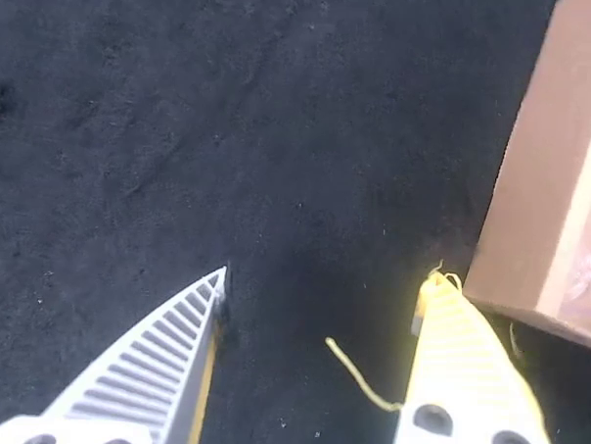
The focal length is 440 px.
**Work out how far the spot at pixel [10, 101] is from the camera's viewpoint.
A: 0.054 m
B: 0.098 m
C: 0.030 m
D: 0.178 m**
D

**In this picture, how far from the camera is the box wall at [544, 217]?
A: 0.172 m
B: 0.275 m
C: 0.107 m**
A

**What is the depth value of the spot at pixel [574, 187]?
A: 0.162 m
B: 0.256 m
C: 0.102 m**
A

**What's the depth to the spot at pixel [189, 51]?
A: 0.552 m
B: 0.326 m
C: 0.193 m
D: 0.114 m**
C

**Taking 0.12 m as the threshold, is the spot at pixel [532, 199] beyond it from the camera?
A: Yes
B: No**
A

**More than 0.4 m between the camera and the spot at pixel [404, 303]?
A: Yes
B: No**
B

